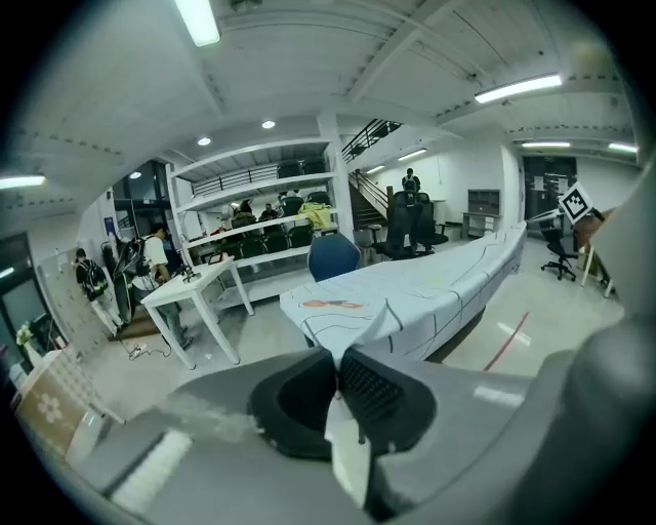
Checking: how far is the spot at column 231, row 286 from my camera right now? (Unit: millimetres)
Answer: Its depth is about 2196 mm.
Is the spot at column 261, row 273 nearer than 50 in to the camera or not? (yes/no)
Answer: No.
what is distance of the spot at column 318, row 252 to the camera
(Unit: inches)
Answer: 47.2 in, roughly.
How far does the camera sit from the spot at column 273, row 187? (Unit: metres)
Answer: It's roughly 1.577 m from the lens.
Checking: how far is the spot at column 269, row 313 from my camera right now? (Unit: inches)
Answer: Roughly 68.3 in.
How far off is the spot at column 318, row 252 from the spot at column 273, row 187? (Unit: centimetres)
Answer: Roughly 104.4 cm.
